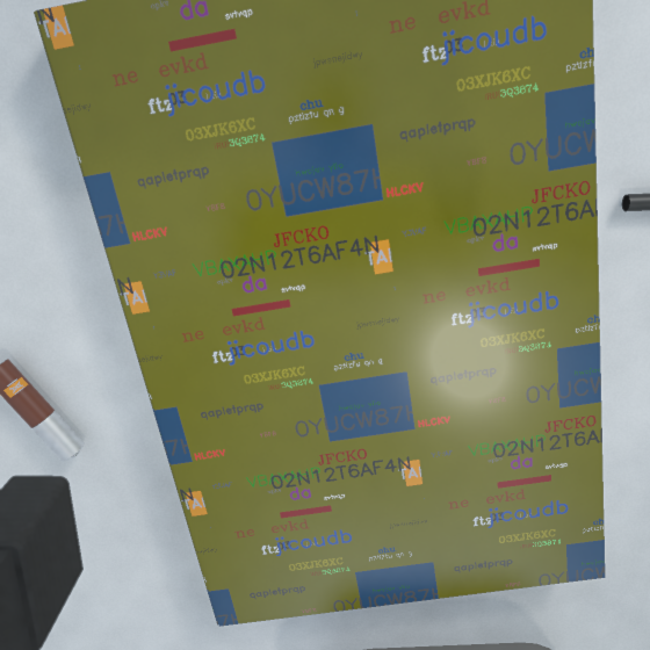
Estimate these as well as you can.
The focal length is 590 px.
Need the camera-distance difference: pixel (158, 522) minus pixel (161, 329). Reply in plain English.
Roughly 1.9 inches farther from the camera.

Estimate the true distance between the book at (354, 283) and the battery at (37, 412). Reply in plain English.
They're about 5.1 inches apart.

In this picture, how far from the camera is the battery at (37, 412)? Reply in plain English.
Roughly 8.7 inches.

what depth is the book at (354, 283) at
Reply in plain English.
I'd say 7.6 inches.

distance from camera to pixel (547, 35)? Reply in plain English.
Pixel (547, 35) sits about 6.7 inches away.

